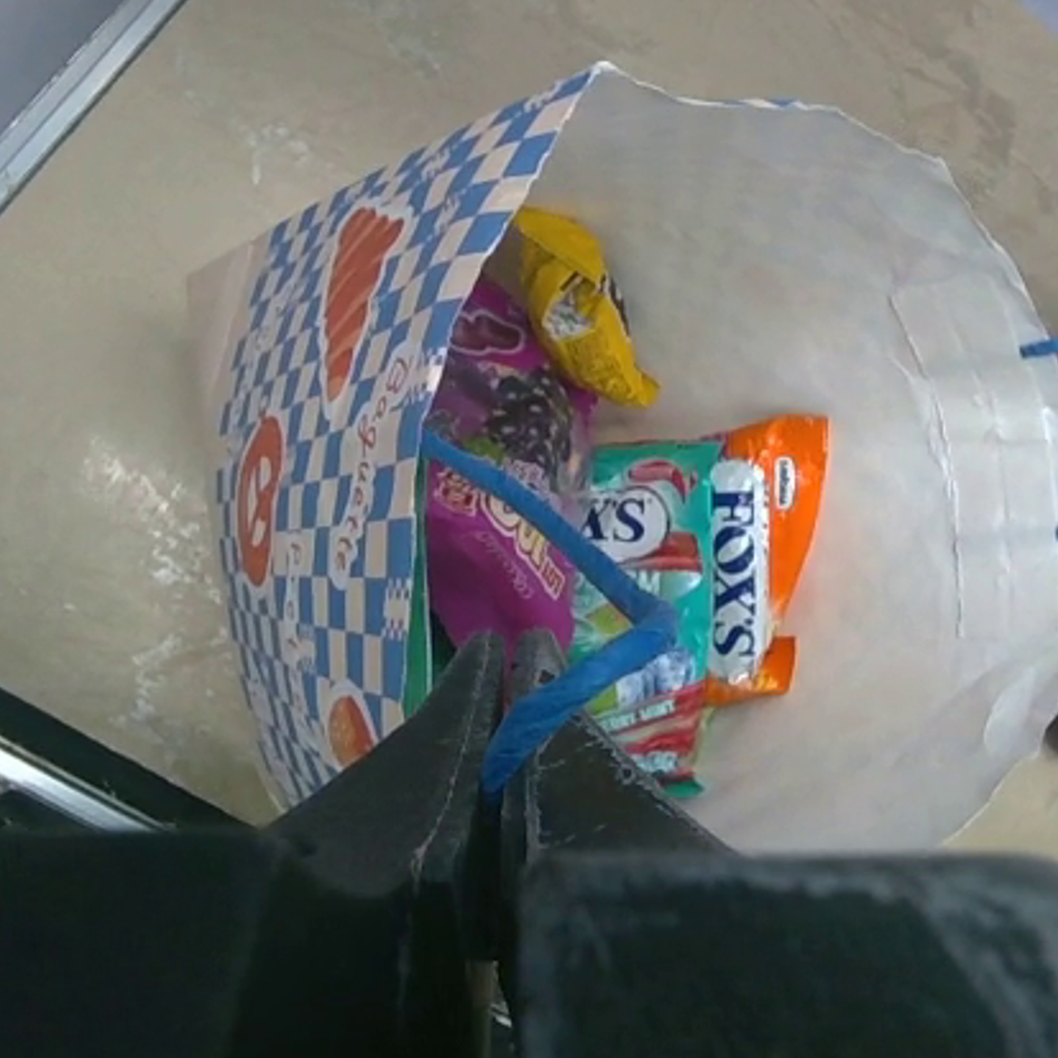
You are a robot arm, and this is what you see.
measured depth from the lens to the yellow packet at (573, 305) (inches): 17
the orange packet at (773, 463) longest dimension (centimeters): 12
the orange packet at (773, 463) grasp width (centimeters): 4
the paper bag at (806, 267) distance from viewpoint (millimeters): 407
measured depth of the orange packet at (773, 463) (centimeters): 44
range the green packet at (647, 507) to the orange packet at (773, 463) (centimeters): 6
